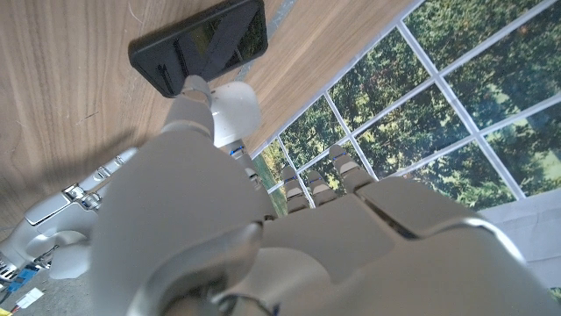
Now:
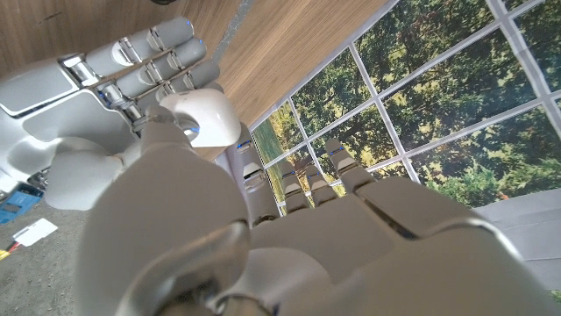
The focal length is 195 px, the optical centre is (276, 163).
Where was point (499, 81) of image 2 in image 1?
[441, 122]
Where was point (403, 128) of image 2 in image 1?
[375, 160]
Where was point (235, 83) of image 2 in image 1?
hidden
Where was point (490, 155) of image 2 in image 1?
[445, 181]
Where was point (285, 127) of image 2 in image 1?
[276, 161]
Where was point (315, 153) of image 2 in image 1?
[304, 182]
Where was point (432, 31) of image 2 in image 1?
[386, 83]
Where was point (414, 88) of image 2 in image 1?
[379, 127]
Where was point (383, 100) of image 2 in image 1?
[356, 137]
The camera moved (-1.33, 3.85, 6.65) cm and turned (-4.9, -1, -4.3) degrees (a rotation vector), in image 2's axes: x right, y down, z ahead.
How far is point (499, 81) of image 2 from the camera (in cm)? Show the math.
Match in image 1: (441, 122)
Lens distortion: small, but non-square pixels can throw off triangulation
Depth ≈ 31.3 cm
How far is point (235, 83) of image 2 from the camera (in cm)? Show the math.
Match in image 1: hidden, so can't triangulate
Depth ≈ 43.2 cm
